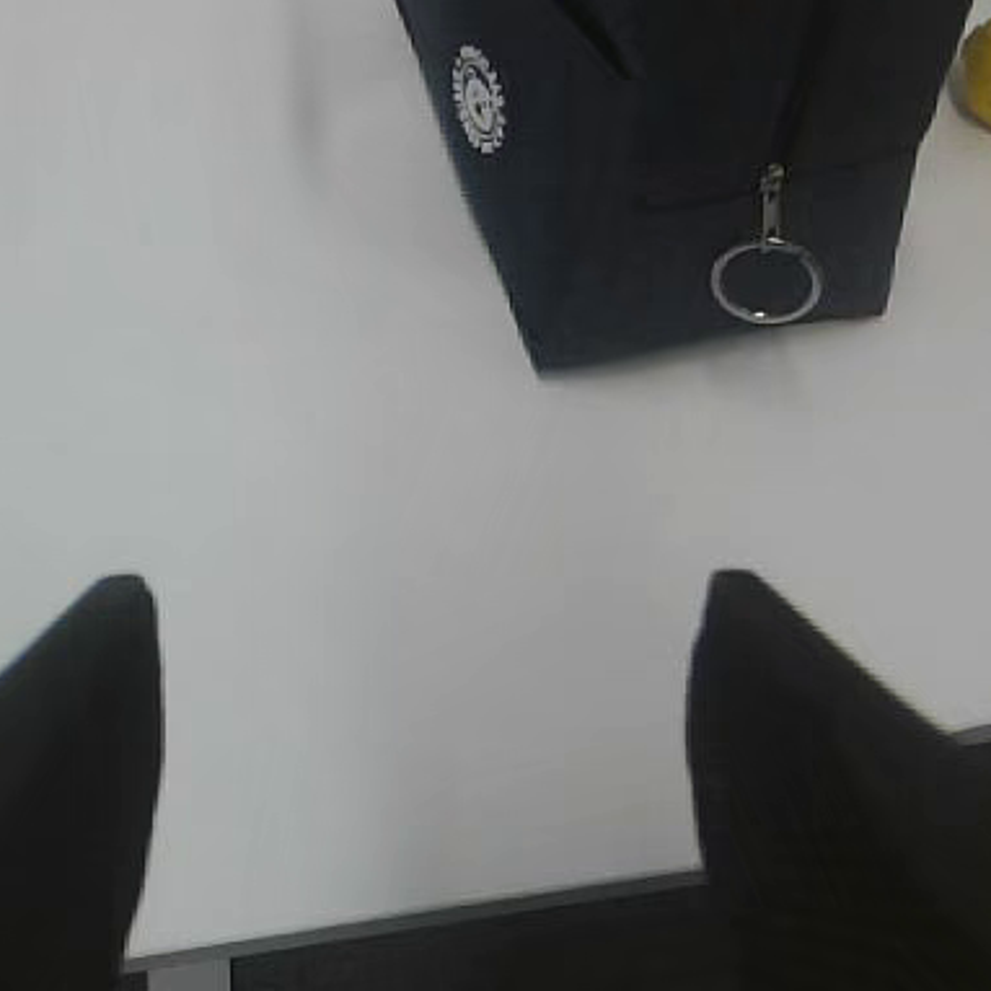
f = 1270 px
**How much lateral travel brings the tool tip in line with the small white round logo at column 482, row 109 in centimetres? Count right as positive.**
2.3

